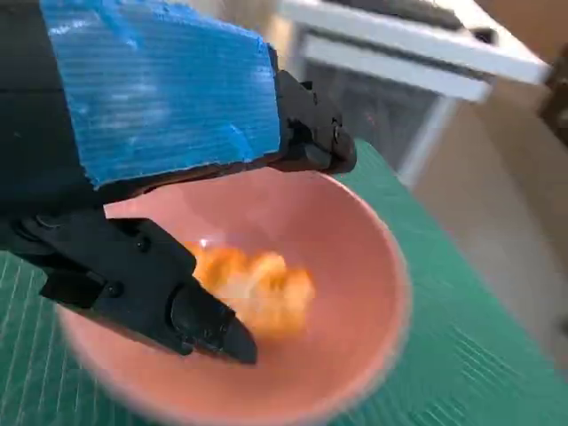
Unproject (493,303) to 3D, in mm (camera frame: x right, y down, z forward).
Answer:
(205, 87, 337)

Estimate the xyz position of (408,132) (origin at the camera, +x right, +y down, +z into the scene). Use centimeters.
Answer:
(50.2, -33.0, 138.5)

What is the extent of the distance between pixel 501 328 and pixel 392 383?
13.4cm

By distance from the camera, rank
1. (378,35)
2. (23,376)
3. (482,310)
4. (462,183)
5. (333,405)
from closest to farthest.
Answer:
(333,405) < (23,376) < (482,310) < (378,35) < (462,183)

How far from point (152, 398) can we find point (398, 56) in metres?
0.973

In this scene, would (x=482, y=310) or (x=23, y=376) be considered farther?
(x=482, y=310)

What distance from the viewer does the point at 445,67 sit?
921mm

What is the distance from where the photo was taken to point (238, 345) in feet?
0.354

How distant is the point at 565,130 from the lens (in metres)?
2.443

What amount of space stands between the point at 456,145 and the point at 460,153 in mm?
84

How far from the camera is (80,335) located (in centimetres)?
15.6

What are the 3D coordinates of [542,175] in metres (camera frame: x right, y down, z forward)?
(1.601, -0.246, 2.123)

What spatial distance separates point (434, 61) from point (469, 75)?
10.5 centimetres

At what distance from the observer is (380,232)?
0.253m

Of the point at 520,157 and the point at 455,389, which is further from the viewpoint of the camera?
the point at 520,157

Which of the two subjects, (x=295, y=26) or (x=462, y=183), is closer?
(x=295, y=26)

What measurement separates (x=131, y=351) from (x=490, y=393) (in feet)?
0.871

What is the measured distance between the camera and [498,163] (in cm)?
212.2

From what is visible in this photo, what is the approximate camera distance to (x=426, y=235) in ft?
1.304

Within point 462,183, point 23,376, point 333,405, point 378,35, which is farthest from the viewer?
point 462,183

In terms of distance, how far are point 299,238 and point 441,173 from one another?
6.116 feet

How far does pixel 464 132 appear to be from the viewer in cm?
235.0

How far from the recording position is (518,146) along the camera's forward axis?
236.2cm
